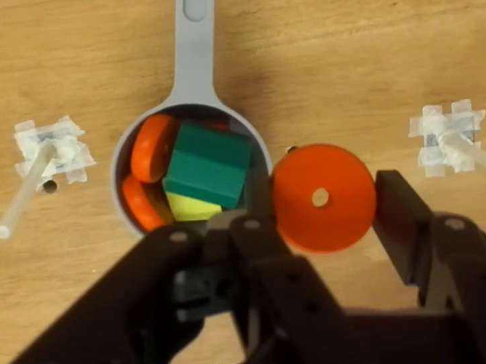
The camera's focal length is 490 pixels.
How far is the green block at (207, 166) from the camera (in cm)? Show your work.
Physical size ≈ 3.7 cm
Edge pixels: (198, 200), (218, 131)
Size in pixels = √((218 - 198)² + (200 - 131)²) = 72 px
Depth = focal length · physical size / size in pixels = 490 · 3.7 / 72 = 25.2 cm
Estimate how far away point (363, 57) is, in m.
0.303
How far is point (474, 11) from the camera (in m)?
0.299
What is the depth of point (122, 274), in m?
0.104
